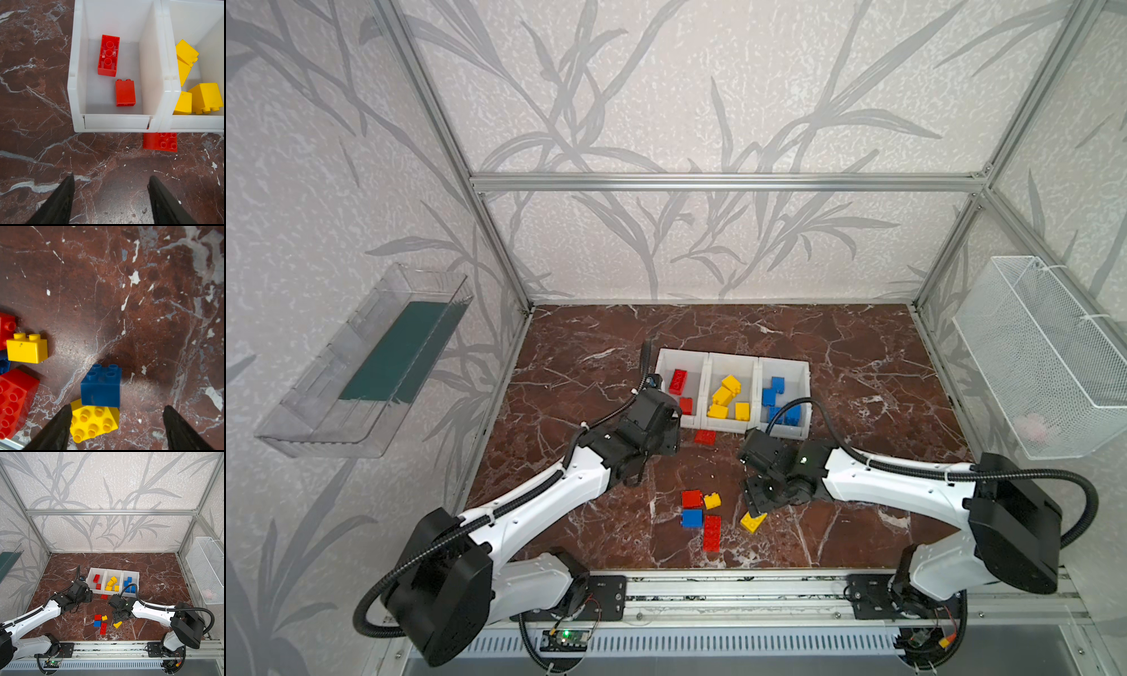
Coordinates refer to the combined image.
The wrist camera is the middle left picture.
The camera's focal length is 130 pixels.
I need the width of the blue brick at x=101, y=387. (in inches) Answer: 1.2
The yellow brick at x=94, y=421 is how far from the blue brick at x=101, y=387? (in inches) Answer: 1.7
